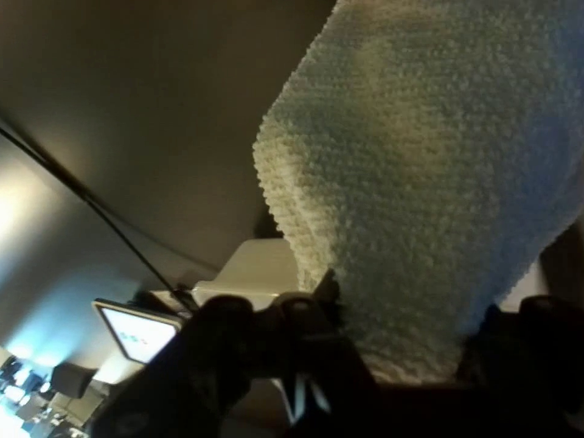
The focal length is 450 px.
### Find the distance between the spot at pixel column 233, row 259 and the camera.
about 0.504 m

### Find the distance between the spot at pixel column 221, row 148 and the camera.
about 0.448 m

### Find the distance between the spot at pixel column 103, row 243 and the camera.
about 0.748 m

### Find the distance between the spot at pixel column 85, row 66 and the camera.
about 0.437 m

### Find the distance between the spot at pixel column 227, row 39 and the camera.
about 0.348 m

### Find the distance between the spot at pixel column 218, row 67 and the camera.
about 0.372 m

